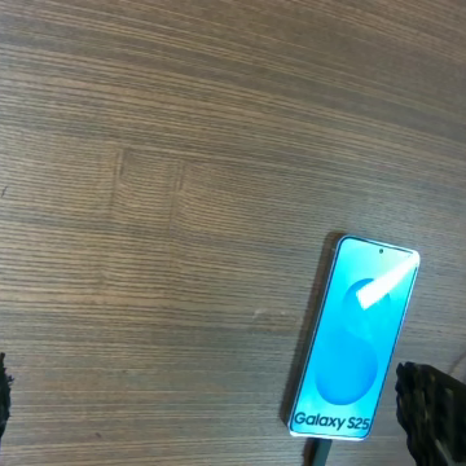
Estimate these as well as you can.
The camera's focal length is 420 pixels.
1. how long the phone at 373,271 is?
(a) 0.145 m
(b) 0.032 m
(c) 0.069 m
(d) 0.015 m
a
2. I want to know how far the phone at 373,271 is from the camera.
(a) 0.295 m
(b) 0.180 m
(c) 0.110 m
a
